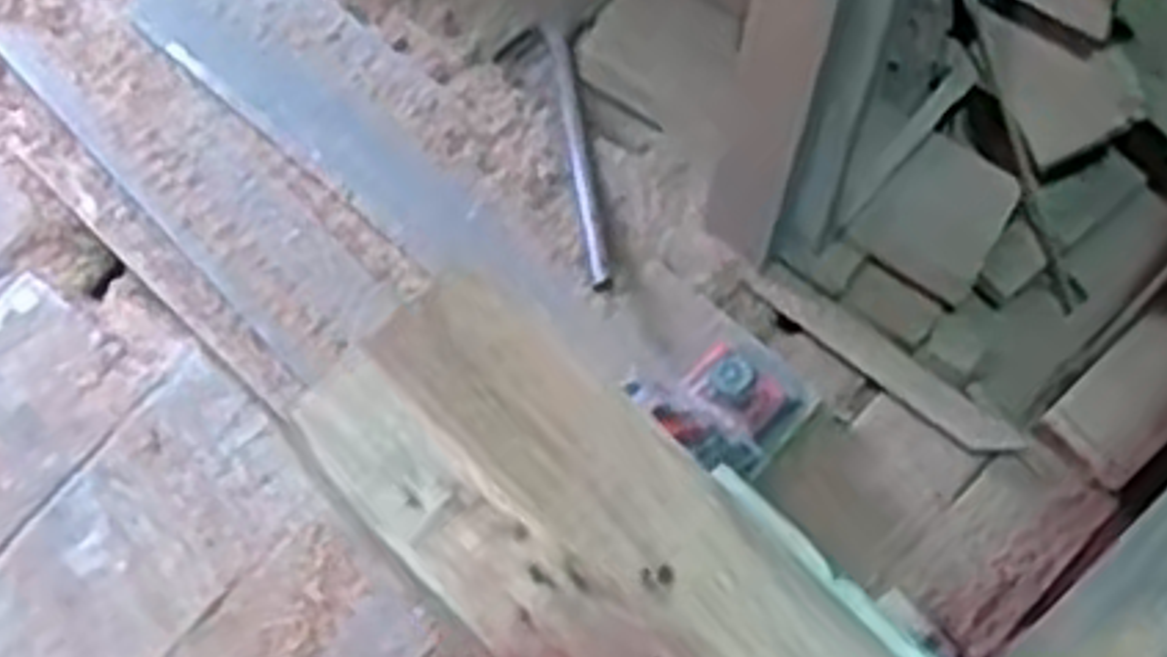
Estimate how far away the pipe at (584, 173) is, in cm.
148.1
